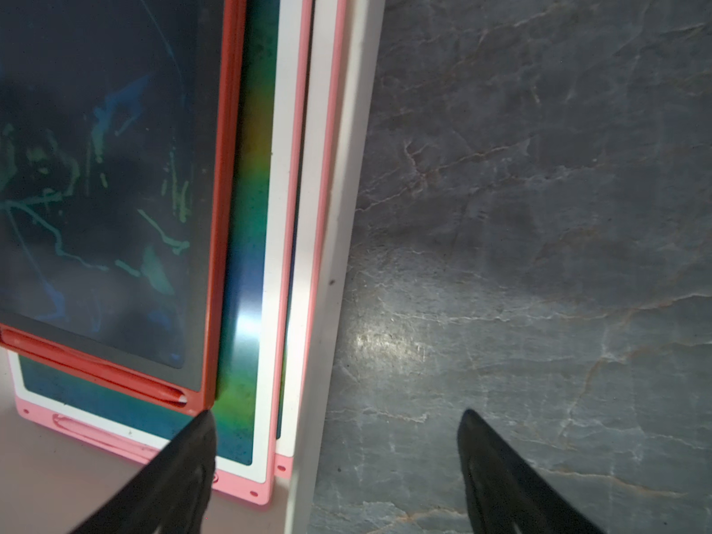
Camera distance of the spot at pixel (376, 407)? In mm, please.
171

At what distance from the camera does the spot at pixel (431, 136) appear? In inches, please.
5

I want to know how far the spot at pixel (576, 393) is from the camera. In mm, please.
154

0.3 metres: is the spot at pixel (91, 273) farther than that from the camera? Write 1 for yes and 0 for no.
0

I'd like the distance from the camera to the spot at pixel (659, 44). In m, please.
0.12

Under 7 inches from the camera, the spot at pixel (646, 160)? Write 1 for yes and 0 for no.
1

